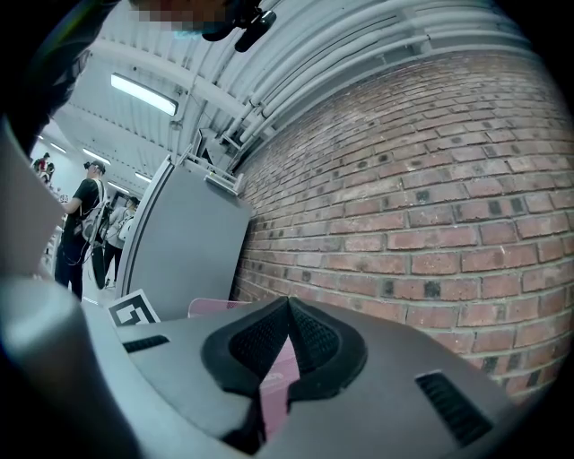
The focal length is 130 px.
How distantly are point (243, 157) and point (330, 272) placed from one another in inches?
85.11

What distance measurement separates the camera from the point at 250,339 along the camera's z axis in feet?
0.20

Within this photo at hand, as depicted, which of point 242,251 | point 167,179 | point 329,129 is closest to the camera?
point 167,179

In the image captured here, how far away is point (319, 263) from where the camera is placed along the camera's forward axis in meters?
0.43

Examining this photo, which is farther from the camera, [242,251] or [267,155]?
[267,155]

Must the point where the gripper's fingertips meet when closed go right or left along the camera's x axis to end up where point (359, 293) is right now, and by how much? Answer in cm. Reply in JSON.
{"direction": "right", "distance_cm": 19.4}

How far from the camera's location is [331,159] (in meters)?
0.57

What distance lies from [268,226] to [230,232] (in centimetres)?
20.8

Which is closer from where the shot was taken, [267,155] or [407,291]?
[407,291]

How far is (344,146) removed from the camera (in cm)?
53.5

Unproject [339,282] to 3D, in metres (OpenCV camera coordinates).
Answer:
(0.148, 0.157, 0.364)

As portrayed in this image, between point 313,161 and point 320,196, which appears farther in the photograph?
point 313,161

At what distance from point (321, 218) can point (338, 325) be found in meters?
0.45

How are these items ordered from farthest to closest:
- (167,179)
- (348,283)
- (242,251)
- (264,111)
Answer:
(264,111), (242,251), (167,179), (348,283)

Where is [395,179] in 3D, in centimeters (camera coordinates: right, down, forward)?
(32.5, -15.0, 33.7)

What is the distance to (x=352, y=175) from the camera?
46.0 cm

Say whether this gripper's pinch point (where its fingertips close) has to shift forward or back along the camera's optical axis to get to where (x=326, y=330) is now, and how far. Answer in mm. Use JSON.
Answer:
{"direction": "back", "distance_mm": 43}

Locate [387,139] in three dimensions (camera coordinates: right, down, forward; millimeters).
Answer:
(373, -336, 384)

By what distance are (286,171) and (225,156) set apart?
1.50 metres

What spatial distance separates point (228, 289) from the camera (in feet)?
2.15

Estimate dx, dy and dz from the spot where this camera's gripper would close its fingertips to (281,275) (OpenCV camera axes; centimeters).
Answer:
(-2.3, 14.0, 43.1)

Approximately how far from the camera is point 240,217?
746 mm

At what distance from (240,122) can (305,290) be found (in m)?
1.66

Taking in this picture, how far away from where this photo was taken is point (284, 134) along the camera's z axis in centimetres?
115.7

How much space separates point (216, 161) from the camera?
6.110ft

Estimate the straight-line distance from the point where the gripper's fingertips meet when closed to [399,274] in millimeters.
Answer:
318

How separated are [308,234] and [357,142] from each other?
45.6 cm
